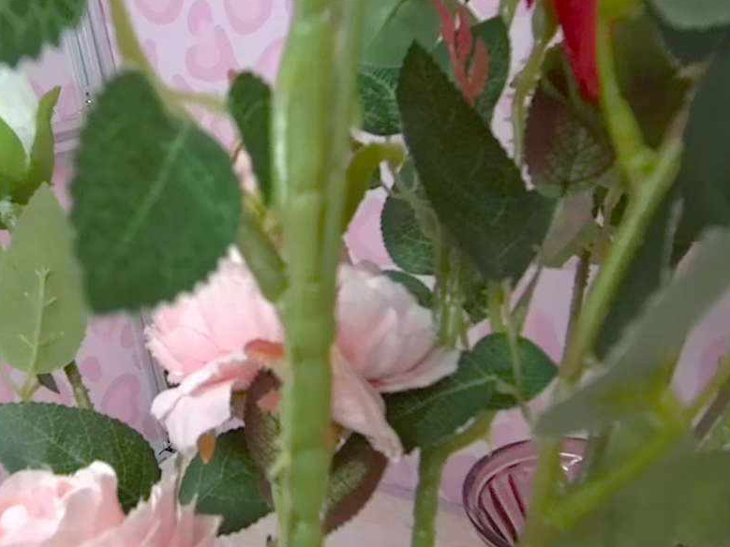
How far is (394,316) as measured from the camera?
14.4 cm

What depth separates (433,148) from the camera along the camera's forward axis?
6.10 inches

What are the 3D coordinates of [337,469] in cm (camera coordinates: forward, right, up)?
(14.6, -0.7, -4.3)

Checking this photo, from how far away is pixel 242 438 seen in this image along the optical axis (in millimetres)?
153

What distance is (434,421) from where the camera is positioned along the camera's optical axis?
148 millimetres

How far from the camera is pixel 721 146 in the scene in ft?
0.325

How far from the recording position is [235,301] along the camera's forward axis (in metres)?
0.135

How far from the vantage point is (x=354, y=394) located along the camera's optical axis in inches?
5.30

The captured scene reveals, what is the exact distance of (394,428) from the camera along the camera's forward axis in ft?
0.475

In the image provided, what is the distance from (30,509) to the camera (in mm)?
115

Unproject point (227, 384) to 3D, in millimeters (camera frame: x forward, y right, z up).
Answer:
(136, -31, -23)

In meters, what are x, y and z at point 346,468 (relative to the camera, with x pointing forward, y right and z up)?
(0.146, -0.005, -0.042)
